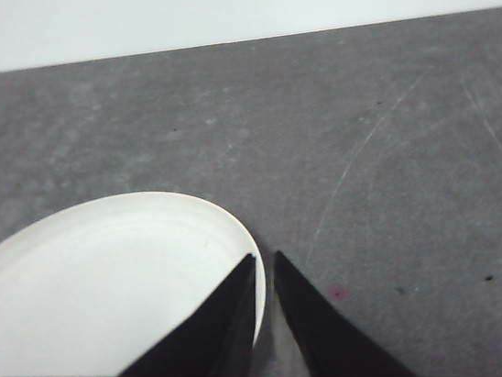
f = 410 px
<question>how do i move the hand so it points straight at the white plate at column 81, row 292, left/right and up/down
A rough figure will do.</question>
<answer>12cm left, 11cm down</answer>
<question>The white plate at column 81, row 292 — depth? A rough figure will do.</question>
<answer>about 28cm</answer>
